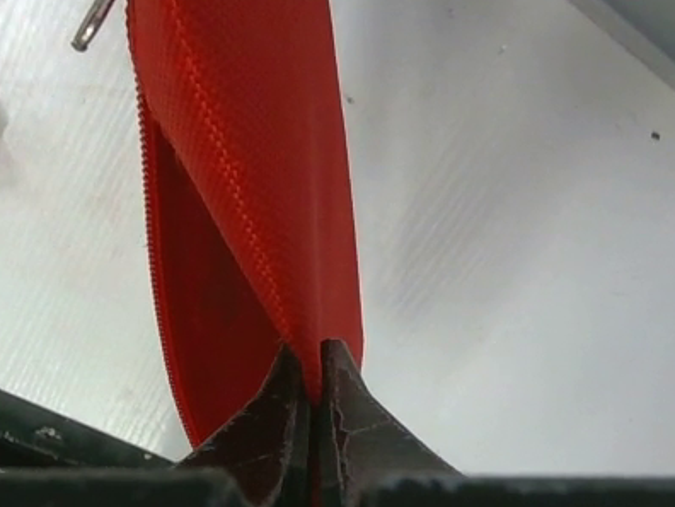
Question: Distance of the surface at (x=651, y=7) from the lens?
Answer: Approximately 26.1 centimeters

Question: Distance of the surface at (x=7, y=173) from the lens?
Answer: Approximately 27.7 centimeters

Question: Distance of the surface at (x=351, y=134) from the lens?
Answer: Approximately 27.8 centimeters

